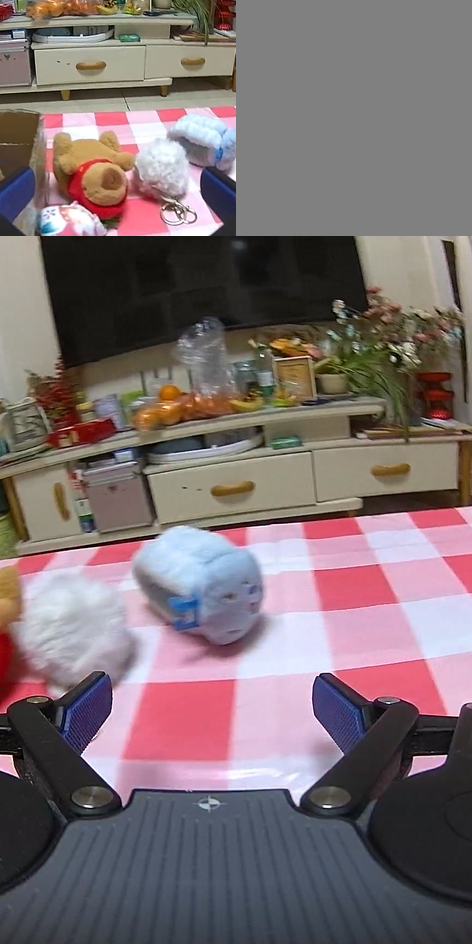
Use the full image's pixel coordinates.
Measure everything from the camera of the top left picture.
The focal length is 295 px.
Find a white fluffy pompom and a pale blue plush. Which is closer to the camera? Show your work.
White fluffy pompom: pixel (162, 168), depth: about 30.0 cm
Pale blue plush: pixel (205, 138), depth: about 34.5 cm
Comparison: 30.0 < 34.5
Closer to the camera: white fluffy pompom
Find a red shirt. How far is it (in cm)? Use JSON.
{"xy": [76, 185], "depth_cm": 27.0}
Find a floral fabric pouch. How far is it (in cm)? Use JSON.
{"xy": [69, 227], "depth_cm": 19.8}
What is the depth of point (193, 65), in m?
1.471
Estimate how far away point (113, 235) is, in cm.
26.7
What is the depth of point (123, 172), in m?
0.277
